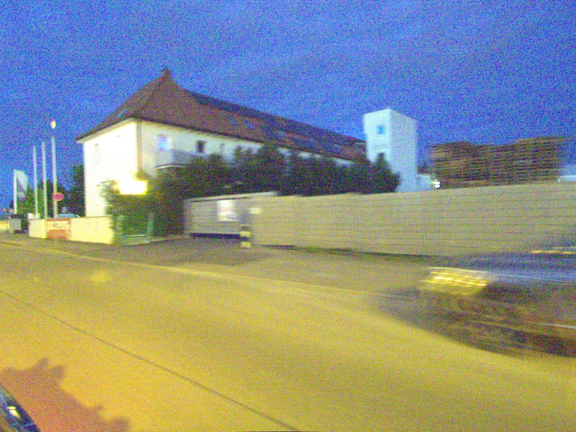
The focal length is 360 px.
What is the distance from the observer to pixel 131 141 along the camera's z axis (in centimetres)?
2286

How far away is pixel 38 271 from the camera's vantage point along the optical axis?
892cm

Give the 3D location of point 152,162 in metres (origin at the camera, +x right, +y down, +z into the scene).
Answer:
(-8.85, -3.37, 23.32)

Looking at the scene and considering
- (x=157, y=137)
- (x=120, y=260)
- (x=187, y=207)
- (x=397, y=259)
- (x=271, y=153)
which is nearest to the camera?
(x=397, y=259)

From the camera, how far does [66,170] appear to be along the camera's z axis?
67.7 m

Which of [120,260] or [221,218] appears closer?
[120,260]

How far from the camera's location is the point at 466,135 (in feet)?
56.2

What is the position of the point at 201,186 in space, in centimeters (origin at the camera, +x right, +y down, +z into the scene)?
(-557, -186, 2296)

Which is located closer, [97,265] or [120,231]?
[97,265]

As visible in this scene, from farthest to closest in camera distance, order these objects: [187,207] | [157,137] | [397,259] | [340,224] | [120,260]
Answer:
1. [157,137]
2. [187,207]
3. [340,224]
4. [120,260]
5. [397,259]

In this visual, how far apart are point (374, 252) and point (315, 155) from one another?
22.5 meters

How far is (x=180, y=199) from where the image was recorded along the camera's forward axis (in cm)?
2179

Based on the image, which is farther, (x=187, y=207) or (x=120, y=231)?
(x=187, y=207)

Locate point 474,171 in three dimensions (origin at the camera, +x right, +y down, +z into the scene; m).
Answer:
(8.85, -2.04, 17.13)

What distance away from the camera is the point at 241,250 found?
12501 millimetres

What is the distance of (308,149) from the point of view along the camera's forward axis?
36.0 meters

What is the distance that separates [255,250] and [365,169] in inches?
1122

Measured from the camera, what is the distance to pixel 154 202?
20453 millimetres

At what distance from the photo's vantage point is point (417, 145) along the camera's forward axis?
49973 millimetres

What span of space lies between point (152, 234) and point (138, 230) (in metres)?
0.80

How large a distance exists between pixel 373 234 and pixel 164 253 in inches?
295

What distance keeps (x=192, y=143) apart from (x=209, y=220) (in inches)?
301

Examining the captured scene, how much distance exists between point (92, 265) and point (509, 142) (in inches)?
717
